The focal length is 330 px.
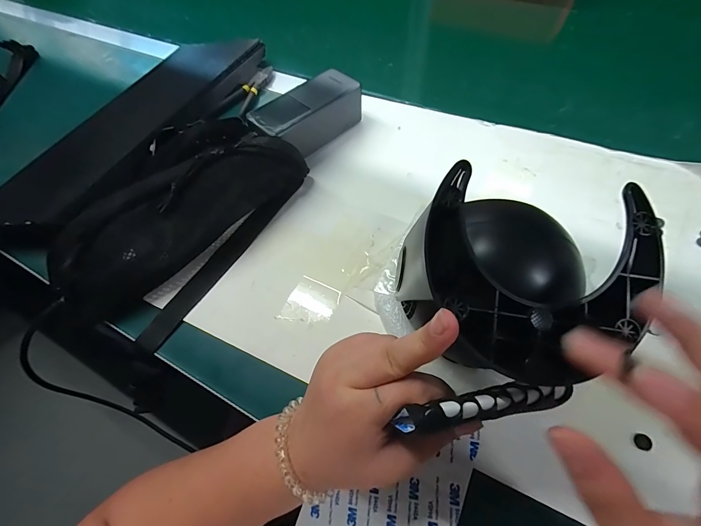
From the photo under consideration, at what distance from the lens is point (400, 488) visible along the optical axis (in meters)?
0.23

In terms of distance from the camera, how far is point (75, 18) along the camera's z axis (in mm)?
799

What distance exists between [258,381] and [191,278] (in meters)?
0.12

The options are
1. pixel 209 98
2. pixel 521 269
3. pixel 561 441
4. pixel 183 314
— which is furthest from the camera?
pixel 209 98

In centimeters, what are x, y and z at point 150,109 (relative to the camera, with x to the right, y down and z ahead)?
(-24.3, -18.7, 40.0)

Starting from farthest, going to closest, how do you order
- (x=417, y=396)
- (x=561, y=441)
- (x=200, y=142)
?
1. (x=200, y=142)
2. (x=417, y=396)
3. (x=561, y=441)

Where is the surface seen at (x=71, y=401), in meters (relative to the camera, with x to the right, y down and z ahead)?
(-1.256, 0.625, 1.477)

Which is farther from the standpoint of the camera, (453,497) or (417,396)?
(453,497)

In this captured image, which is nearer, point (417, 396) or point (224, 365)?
point (417, 396)

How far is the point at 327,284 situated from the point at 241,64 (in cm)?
34.1

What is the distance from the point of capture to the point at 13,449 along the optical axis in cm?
143.8

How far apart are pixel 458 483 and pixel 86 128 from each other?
53.6 cm

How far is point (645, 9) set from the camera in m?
0.51

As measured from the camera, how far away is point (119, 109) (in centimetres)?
40.4

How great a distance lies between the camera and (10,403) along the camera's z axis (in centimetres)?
132.5

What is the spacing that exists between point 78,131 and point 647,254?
21.82 inches

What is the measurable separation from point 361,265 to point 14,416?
6.109 feet

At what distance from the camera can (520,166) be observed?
0.36 meters

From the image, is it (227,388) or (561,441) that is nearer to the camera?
(561,441)

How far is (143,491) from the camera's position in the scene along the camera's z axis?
24.2 centimetres

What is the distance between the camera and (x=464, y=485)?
228 mm

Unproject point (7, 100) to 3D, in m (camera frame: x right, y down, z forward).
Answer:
(-0.519, -0.246, 0.496)

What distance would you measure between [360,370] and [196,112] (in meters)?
0.40
